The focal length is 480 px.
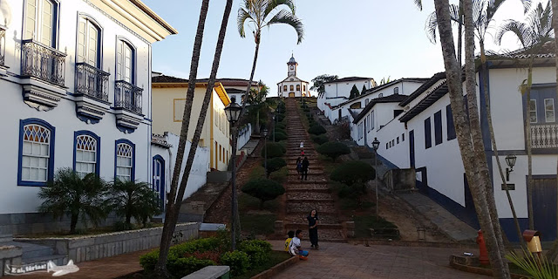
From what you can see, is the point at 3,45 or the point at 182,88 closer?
the point at 3,45

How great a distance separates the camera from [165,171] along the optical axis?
66.7ft

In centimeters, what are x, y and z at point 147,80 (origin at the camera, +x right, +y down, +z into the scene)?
(-471, -211, 1730)

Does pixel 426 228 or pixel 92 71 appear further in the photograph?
pixel 426 228

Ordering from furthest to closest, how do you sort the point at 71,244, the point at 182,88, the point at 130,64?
the point at 182,88
the point at 130,64
the point at 71,244

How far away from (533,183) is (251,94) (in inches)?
1347

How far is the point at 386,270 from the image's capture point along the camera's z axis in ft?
37.3

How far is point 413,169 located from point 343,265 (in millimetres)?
15169

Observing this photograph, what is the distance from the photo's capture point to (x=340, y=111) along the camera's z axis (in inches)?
2456

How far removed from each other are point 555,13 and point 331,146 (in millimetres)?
24405

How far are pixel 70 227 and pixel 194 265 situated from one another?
557 cm

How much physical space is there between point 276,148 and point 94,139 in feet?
63.6

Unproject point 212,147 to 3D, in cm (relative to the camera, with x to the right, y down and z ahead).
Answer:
(-410, 51, 2959)

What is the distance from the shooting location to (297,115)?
70188mm

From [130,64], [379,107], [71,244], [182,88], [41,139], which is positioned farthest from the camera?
[379,107]

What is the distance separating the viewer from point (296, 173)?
3094 cm

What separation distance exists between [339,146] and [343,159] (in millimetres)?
3052

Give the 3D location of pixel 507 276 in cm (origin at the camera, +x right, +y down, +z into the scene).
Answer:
(240, 144, 506)

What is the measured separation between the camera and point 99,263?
10055 mm

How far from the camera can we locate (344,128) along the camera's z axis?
52.0 m

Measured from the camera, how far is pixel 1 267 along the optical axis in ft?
26.5

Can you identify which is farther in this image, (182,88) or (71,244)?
(182,88)

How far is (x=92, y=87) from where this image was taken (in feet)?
45.1
